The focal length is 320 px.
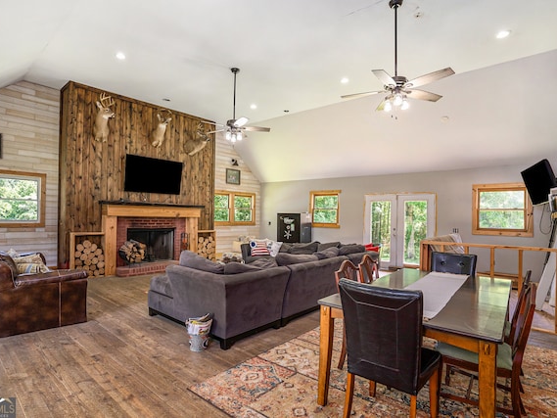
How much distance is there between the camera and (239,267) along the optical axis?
11.0ft

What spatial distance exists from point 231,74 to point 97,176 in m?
3.54

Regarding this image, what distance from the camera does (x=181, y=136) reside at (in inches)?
314

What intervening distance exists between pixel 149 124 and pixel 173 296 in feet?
16.5

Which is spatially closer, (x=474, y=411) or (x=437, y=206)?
(x=474, y=411)

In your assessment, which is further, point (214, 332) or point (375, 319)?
point (214, 332)

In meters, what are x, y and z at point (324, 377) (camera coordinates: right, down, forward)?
(0.32, 1.19, 2.27)

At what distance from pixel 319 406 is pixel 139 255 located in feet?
18.6

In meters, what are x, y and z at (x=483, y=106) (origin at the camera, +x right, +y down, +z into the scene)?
(3.82, -1.93, 6.11)

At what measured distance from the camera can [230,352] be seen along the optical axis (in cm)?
311

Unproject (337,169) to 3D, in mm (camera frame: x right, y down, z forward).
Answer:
(1701, -1142, 9357)

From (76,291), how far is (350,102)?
615 cm

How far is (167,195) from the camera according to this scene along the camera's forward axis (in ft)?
25.3

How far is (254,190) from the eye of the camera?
11093 millimetres

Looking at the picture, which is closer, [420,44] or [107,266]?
[420,44]

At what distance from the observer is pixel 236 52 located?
464 cm

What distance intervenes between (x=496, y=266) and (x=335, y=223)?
4.04 meters

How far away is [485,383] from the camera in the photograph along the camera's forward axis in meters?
1.77

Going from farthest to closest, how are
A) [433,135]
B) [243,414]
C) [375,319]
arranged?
[433,135], [243,414], [375,319]

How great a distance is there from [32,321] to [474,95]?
7569 millimetres

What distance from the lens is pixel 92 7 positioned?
3.65 metres

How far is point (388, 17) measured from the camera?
3.76 m

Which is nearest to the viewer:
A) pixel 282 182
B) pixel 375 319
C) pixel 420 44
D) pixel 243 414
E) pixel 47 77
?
pixel 375 319
